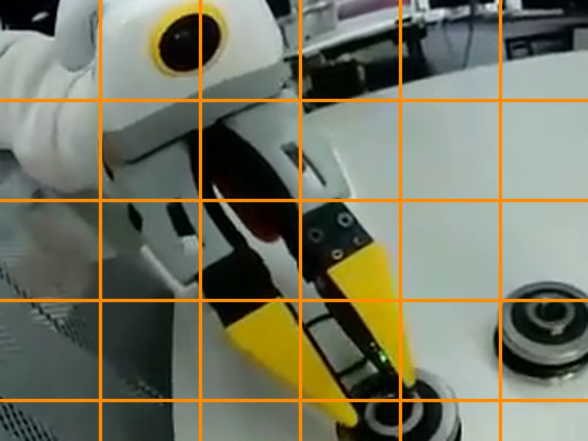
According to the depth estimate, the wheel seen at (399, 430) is 10.8 centimetres from the camera.
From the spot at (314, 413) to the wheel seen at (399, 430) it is 4.8 centimetres.
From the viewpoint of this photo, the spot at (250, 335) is 12.0 centimetres away.
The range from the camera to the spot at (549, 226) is 19.6 centimetres.
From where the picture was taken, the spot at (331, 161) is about 15.2 centimetres away.
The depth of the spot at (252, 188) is 17.1 centimetres.
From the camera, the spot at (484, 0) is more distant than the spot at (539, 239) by 190.9 centimetres.
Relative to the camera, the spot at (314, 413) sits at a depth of 14.8 centimetres.
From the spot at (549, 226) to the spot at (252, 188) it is 16.6 centimetres.
